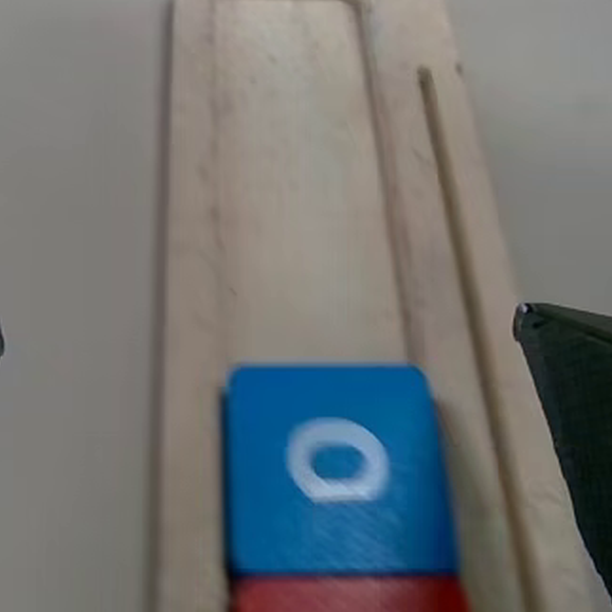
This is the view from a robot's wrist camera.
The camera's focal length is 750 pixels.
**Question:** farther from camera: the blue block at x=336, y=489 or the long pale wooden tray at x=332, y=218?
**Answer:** The long pale wooden tray

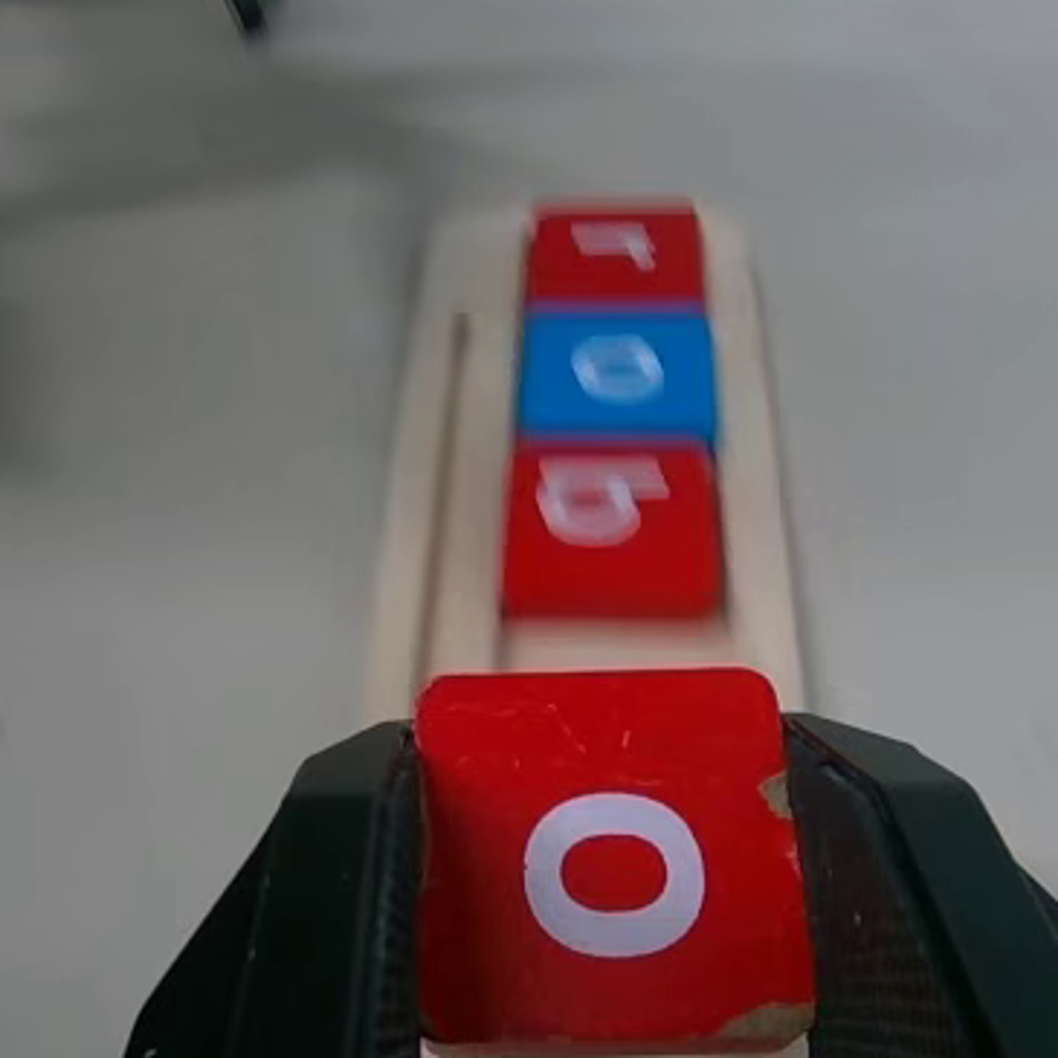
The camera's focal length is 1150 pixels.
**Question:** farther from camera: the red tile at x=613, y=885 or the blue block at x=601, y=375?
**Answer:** The blue block

